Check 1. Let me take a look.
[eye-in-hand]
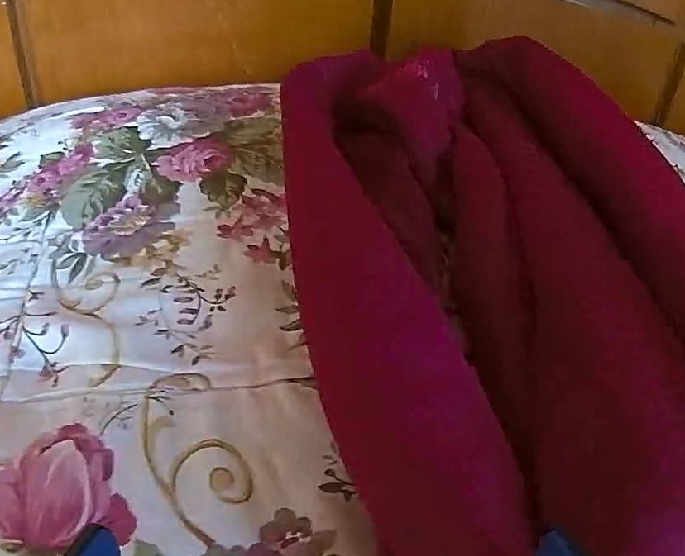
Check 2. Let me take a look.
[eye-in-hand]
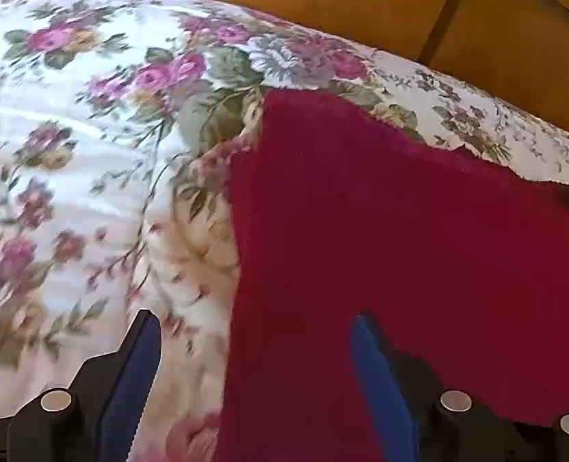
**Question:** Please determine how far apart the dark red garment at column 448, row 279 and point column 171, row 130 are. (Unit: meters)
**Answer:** 0.184

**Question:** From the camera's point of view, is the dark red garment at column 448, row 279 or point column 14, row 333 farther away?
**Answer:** dark red garment at column 448, row 279

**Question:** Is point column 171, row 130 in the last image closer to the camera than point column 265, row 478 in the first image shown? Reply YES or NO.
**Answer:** NO

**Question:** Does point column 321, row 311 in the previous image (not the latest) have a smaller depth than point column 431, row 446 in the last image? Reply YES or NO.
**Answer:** NO

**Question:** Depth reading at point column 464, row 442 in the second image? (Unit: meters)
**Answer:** 0.066

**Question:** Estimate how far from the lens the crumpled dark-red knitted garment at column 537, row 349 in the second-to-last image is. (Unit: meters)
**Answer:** 0.179

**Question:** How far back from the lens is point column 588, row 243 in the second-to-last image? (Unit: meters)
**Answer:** 0.223

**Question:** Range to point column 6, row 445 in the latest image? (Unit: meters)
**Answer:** 0.061

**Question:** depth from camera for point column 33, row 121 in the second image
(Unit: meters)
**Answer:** 0.222

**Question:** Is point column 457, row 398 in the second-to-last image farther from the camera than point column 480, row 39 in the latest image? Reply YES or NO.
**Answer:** NO

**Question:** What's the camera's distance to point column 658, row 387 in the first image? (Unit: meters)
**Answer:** 0.159

